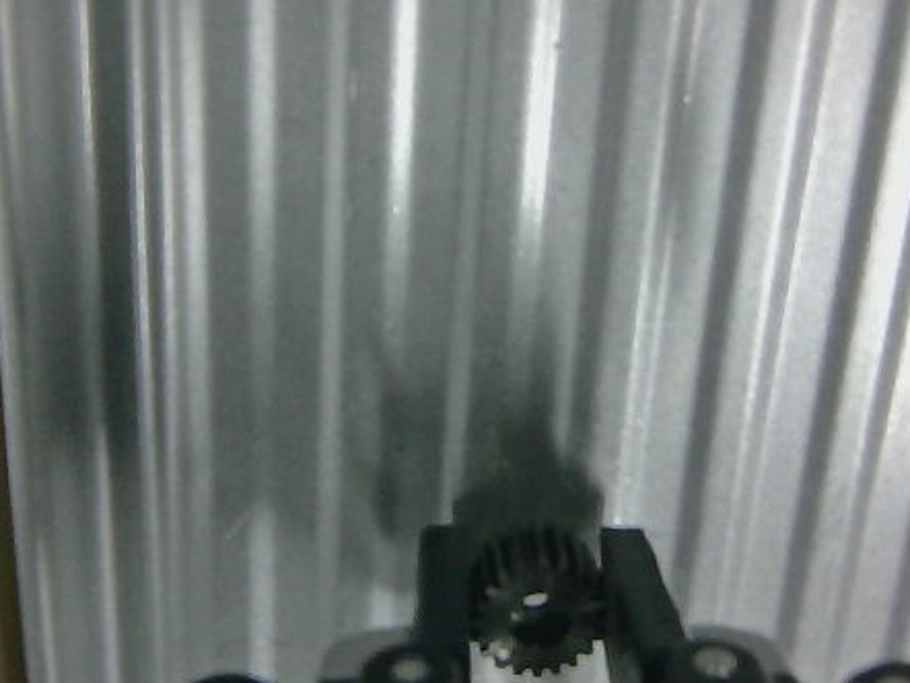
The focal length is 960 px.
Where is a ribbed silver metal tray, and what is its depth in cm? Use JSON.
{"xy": [631, 118], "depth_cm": 14.3}
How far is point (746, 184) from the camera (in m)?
0.15
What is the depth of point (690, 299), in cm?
15.1
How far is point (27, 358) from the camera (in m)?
0.15
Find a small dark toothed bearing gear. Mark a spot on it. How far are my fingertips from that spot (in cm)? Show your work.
Where the fingertips would meet: at (533, 587), depth ≈ 16.0 cm
Small dark toothed bearing gear: at (534, 577), depth ≈ 14.3 cm
Ahead = object depth - fingertip depth = 14.3 - 16.0 = -1.7 cm
Right of the fingertips ≈ -0.1 cm
Down from the fingertips ≈ -0.8 cm
Distance = √(ahead² + right² + down²) = √((-1.7)² + (-0.1)² + (-0.8)²) = 1.9 cm
